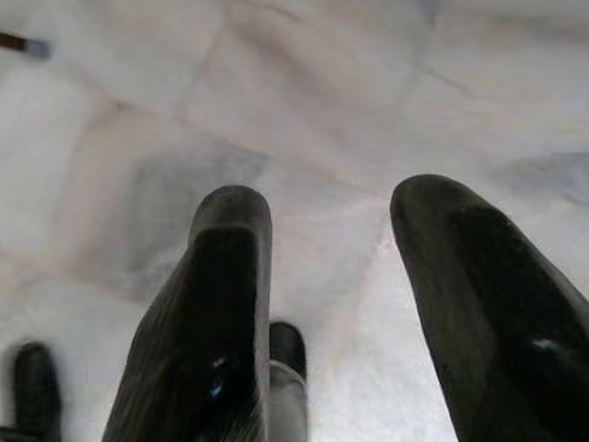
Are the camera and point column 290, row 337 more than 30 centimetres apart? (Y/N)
Y
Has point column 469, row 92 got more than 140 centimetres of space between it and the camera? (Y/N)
N
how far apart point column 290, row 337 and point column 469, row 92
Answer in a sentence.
It comes to 41.3 centimetres.
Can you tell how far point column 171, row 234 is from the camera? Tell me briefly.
65.7 centimetres.
